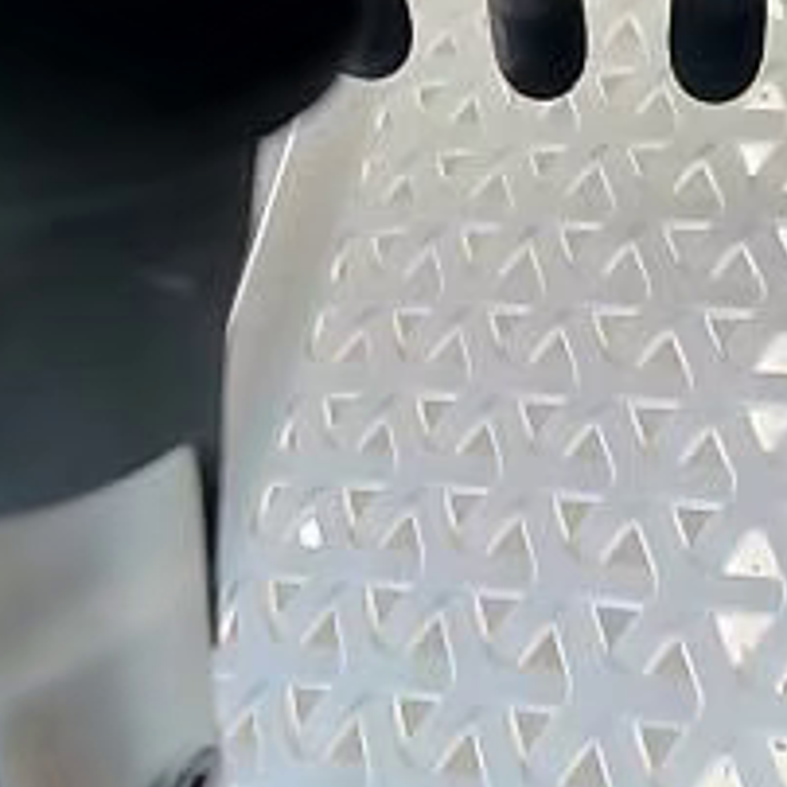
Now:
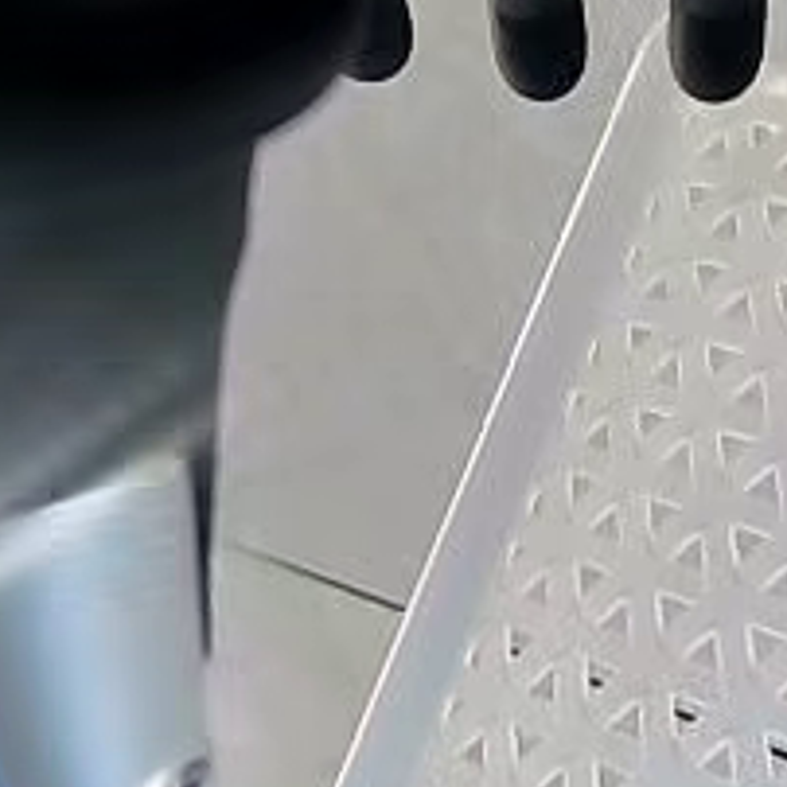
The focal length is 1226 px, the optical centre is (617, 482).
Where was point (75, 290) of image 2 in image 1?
on the gripper
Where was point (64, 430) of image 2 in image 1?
on the gripper
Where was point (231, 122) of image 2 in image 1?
on the gripper
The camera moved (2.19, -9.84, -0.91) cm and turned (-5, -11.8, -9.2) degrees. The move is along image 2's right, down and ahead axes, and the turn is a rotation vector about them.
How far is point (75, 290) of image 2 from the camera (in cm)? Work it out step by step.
Same point in image 1: it moves with the camera, so can't triangulate
Depth by eye: about 5.1 cm
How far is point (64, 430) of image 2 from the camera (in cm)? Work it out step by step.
Same point in image 1: it moves with the camera, so can't triangulate
Depth by eye: about 5.7 cm
